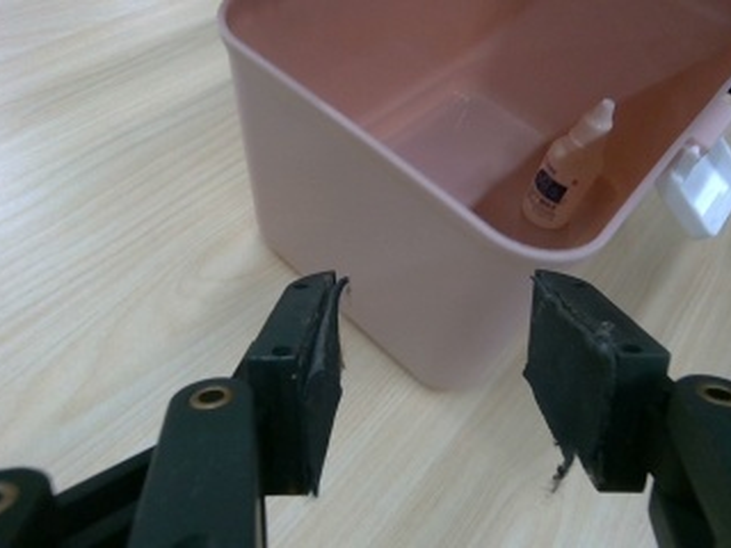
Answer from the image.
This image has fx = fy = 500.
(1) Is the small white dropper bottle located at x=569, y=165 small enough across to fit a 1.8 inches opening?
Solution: yep
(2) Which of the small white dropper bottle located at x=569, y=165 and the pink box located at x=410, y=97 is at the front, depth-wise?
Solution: the small white dropper bottle
